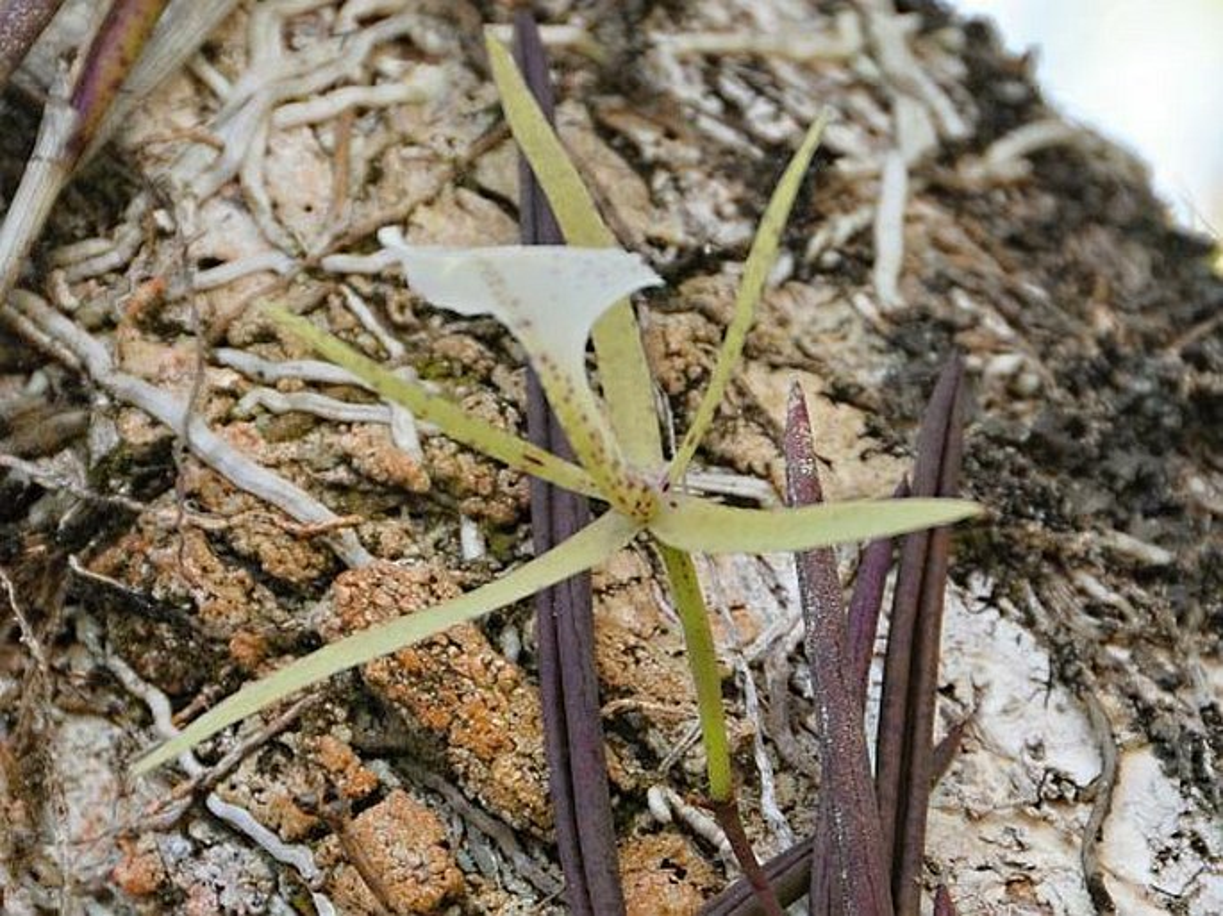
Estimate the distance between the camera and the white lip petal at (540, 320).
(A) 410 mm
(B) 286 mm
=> (B) 286 mm
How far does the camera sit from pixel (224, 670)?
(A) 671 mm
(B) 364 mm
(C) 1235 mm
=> (B) 364 mm
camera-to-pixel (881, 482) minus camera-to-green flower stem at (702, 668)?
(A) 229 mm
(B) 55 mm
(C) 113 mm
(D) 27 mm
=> (C) 113 mm
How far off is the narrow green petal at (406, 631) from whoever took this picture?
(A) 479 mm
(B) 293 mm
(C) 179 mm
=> (B) 293 mm
